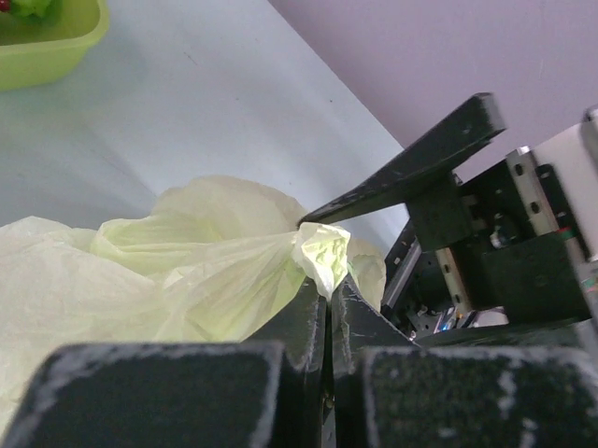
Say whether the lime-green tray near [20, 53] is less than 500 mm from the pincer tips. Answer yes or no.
Yes.
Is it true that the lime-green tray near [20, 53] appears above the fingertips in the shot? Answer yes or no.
Yes.
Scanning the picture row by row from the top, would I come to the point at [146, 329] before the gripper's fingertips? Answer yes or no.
No.
